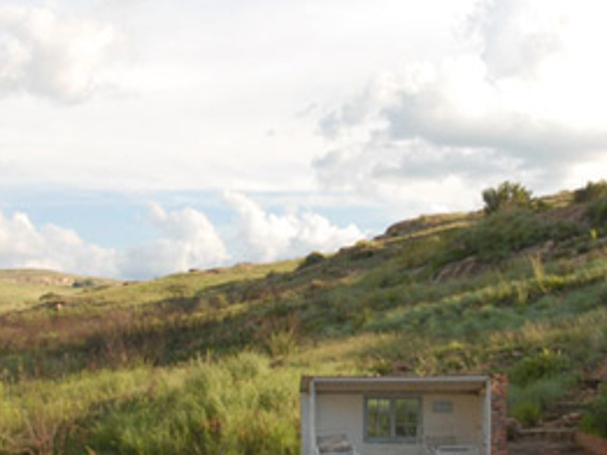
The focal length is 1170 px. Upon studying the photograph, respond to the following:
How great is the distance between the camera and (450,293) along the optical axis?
42963 millimetres

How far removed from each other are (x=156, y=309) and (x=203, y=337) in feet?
65.8

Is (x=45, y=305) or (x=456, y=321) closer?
(x=456, y=321)

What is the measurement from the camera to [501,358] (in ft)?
96.9

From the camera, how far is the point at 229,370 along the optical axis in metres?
29.4

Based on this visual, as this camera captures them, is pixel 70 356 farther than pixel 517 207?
No

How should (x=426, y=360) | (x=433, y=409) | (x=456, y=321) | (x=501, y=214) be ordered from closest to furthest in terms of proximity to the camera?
(x=433, y=409) → (x=426, y=360) → (x=456, y=321) → (x=501, y=214)

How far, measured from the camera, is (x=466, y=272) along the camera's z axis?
1952 inches

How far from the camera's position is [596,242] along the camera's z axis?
46.3 metres

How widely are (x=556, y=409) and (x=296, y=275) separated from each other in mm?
45295

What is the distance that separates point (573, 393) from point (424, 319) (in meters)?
12.1

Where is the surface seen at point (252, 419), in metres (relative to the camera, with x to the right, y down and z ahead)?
(-1.05, 3.98, 24.27)

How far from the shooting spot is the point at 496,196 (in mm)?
78390

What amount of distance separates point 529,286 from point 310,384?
1820 cm

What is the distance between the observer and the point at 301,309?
156ft

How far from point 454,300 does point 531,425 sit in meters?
14.5

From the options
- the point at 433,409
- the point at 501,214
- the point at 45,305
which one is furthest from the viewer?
the point at 45,305

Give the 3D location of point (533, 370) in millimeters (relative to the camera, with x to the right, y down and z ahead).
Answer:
(5619, 3495, 28098)

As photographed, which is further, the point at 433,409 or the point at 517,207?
the point at 517,207

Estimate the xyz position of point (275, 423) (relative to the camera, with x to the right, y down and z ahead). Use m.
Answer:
(-0.56, 4.00, 23.77)

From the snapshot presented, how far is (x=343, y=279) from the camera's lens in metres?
58.7

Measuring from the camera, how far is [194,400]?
85.7ft

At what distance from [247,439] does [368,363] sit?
7.63m
